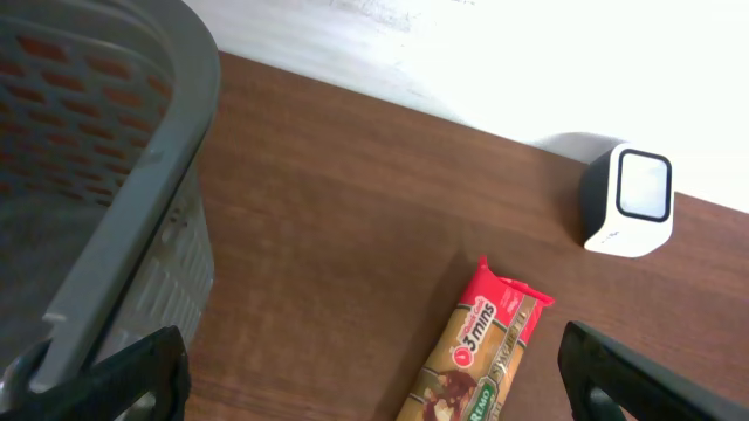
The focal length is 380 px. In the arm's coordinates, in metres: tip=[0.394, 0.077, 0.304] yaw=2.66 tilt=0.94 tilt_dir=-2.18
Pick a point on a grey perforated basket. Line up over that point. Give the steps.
Grey perforated basket: at (110, 60)
Spot straight below the gripper: (318, 391)
Offset right in the picture ≈ -0.142 m
Offset up in the picture ≈ 0.163 m
Picture right, in the arm's axes = (cos(yaw), sin(yaw)) = (cos(2.66), sin(2.66)) = (-0.886, 0.463)
Picture up, in the arm's axes = (-sin(yaw), cos(yaw)) = (-0.463, -0.886)
Move = offset right × picture right + offset up × picture up = -0.142 × (-0.886, 0.463) + 0.163 × (-0.463, -0.886) = (0.050, -0.210) m
Goal = tip + move = (0.394, 0.077) + (0.050, -0.210) = (0.444, -0.133) m
Length of the move = √(0.050² + (-0.210)²) = 0.216 m
Lined up already (within 0.02 m)? 0.216 ≥ 0.02, so no
